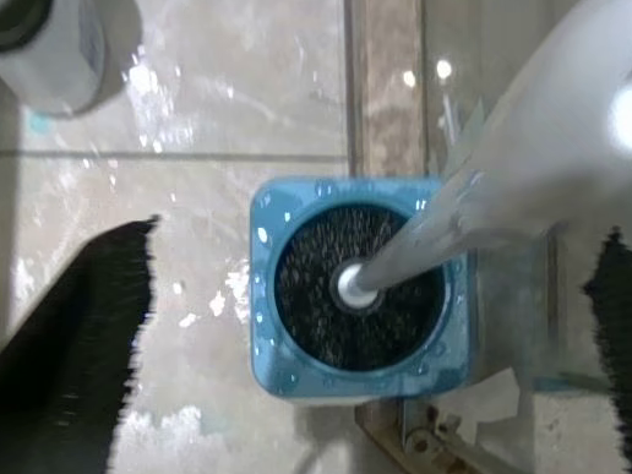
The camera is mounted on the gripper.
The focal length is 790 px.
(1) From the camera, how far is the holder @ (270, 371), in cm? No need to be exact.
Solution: about 36 cm
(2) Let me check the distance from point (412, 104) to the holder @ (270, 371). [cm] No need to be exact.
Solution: about 22 cm
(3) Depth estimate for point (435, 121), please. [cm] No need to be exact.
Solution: about 51 cm
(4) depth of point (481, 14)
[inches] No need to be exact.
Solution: about 21 in
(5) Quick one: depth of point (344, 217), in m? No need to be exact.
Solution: about 0.38 m
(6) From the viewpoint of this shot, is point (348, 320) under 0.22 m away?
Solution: no
